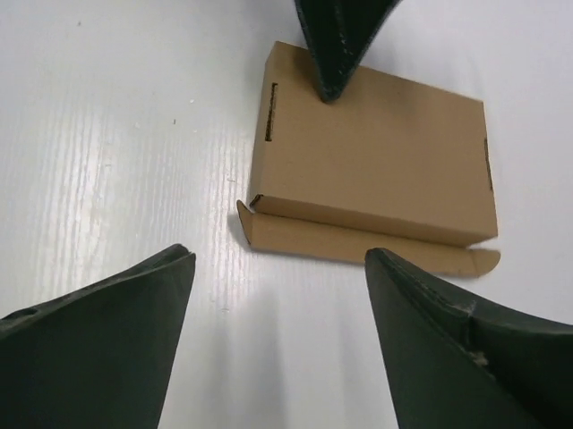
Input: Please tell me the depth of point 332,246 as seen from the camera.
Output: 0.273 m
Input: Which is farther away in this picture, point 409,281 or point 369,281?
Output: Point 369,281
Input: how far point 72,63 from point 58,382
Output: 0.258 m
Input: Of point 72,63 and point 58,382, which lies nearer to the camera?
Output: Point 58,382
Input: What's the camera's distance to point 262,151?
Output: 0.252 m
